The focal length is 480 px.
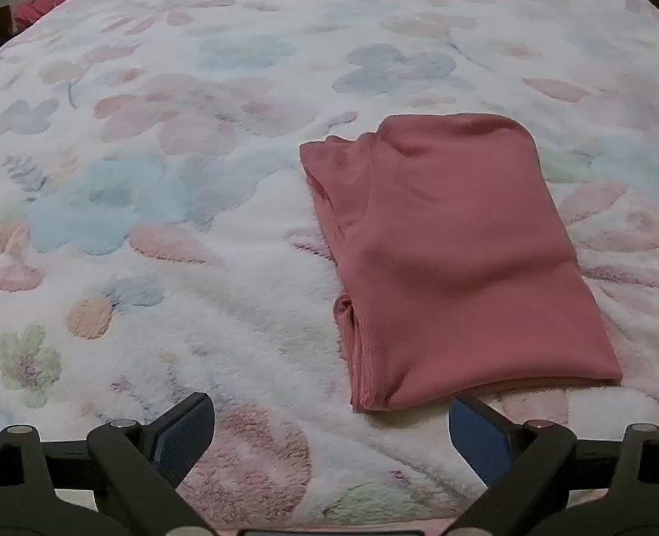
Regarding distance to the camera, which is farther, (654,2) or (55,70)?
(654,2)

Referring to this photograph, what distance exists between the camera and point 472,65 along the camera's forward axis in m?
0.590

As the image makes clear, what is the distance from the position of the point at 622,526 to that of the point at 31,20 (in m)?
2.649

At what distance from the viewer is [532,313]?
283mm

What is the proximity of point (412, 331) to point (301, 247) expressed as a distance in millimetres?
116

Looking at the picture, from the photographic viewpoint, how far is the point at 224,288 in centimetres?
32.2

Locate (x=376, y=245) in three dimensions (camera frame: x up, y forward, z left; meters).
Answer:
(0.014, 0.301, -0.029)

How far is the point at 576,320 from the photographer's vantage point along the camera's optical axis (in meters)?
0.279

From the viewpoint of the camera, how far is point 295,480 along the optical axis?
234 mm

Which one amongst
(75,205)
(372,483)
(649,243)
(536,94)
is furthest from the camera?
(536,94)

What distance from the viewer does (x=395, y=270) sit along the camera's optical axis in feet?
0.963

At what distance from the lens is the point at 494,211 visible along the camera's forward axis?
12.96 inches

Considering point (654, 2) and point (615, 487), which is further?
point (654, 2)

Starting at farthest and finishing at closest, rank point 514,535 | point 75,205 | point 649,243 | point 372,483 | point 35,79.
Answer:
point 35,79 → point 75,205 → point 649,243 → point 372,483 → point 514,535

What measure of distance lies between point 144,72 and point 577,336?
66.6 cm

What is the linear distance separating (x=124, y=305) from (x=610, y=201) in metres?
0.412

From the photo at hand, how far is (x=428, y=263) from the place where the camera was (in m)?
0.301

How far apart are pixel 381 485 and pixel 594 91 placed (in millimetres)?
570

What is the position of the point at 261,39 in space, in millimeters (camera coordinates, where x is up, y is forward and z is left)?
(367, 698, 109)

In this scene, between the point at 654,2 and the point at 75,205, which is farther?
the point at 654,2

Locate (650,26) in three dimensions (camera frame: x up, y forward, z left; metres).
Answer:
(0.511, 0.733, -0.665)

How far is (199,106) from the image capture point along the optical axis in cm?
52.1

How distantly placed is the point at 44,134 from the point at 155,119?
0.628ft
